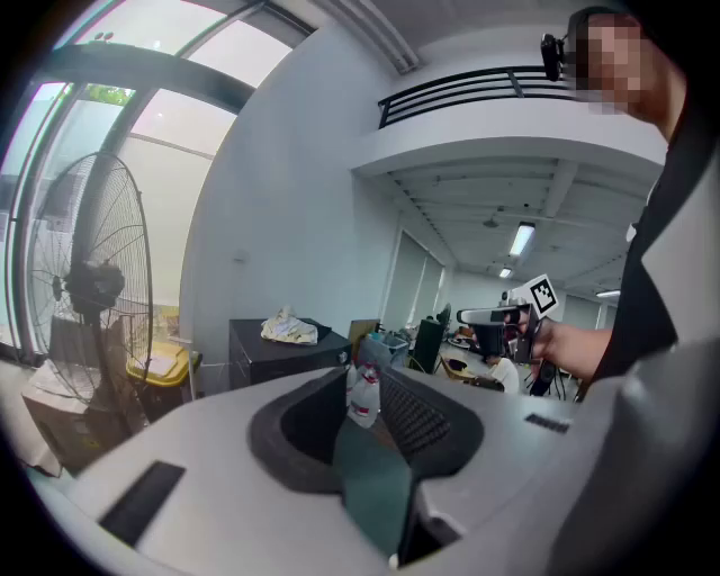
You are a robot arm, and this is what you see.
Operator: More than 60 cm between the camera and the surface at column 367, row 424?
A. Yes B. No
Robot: A.
